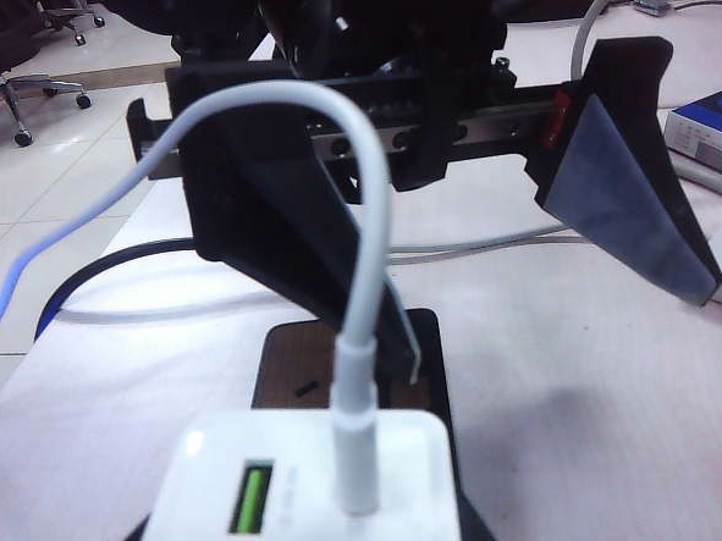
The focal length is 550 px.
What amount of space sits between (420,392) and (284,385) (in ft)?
0.163

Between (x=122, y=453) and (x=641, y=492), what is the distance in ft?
0.660

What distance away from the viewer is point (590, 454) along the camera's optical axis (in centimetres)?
20.1

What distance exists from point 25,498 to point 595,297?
0.260 m

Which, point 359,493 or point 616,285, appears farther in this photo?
point 616,285

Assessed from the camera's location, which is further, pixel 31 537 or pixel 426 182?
pixel 31 537

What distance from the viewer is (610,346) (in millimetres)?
236

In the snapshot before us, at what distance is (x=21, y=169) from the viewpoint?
2.411 metres

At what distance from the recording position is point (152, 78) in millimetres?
3089

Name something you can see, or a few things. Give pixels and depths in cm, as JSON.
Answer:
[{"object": "white charger", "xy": [308, 491], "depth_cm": 8.3}]

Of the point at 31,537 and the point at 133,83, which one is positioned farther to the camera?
the point at 133,83

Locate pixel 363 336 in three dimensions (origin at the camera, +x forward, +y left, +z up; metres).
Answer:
(0.073, 0.000, -0.009)

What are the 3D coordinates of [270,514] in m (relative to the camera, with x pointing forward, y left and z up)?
(0.080, 0.013, -0.035)

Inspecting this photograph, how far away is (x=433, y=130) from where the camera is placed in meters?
0.170

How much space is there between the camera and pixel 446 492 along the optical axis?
84 mm

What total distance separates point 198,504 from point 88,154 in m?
2.646

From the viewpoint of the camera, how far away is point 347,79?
0.534 feet

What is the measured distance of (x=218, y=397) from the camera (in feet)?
0.820
